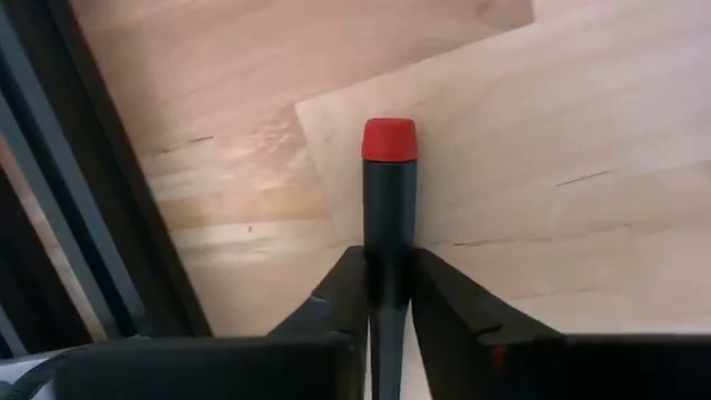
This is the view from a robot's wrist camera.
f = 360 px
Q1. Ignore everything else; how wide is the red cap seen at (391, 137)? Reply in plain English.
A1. The red cap seen at (391, 137) measures 1.3 centimeters across.

